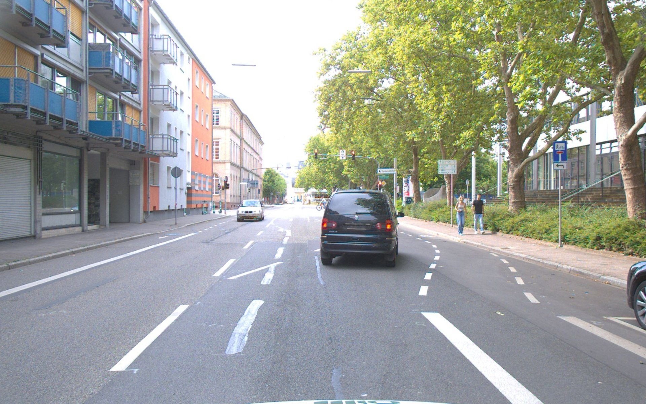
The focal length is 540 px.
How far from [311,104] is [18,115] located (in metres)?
25.4

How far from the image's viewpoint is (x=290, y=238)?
68.2ft

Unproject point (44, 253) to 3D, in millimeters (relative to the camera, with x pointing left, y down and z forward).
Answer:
(7916, 1443, 15142)

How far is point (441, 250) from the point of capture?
54.8 feet

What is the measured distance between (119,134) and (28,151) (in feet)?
16.9

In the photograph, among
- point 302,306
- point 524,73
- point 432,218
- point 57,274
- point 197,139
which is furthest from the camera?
point 197,139

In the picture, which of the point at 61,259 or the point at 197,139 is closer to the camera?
the point at 61,259

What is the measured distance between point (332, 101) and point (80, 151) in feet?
81.1

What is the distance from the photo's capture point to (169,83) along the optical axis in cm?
3689

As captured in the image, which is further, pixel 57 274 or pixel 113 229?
pixel 113 229

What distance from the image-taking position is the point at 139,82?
87.2 ft

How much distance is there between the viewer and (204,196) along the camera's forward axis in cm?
4913

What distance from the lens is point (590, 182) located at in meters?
32.8

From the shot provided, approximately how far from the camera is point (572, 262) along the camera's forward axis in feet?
44.5

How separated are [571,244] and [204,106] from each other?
3833 cm

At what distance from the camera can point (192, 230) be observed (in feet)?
88.4

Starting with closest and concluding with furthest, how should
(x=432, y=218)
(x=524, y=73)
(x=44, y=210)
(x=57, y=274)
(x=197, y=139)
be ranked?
(x=57, y=274), (x=524, y=73), (x=44, y=210), (x=432, y=218), (x=197, y=139)

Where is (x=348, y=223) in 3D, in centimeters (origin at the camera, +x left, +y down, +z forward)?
(-45, 51, 1189)

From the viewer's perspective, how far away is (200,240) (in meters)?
20.8

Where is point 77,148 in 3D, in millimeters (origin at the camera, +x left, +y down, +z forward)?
(10168, -1927, 22052)

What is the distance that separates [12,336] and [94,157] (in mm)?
20454

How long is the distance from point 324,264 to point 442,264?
9.77ft
